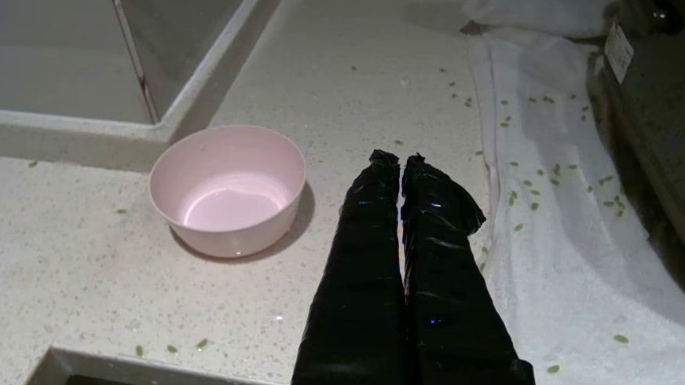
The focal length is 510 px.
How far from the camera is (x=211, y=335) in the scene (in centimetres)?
34.5

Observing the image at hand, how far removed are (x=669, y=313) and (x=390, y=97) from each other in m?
0.322

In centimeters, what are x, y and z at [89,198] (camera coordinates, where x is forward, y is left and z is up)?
(43.0, 21.1, -0.5)

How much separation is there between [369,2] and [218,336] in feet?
1.700

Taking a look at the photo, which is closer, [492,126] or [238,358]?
[238,358]

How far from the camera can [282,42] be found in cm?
63.3

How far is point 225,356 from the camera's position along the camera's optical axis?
0.334 metres

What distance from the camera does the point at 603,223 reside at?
0.416 metres

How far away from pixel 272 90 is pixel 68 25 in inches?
8.44

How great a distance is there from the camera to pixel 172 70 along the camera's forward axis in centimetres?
45.0

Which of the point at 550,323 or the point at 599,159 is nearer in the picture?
the point at 550,323

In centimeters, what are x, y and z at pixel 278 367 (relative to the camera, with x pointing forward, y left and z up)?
(32.9, 4.2, -11.3)

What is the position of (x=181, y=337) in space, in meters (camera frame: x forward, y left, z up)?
(0.343, 0.109, -0.097)

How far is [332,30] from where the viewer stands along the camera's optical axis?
25.75 inches

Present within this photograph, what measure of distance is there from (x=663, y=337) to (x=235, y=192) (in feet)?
1.108

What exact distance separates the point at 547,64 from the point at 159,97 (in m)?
0.412

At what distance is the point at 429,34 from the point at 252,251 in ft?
1.298

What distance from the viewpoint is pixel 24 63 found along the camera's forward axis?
41.2 cm

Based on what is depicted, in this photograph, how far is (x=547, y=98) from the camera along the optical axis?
1.759 feet

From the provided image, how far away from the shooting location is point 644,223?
1.351ft
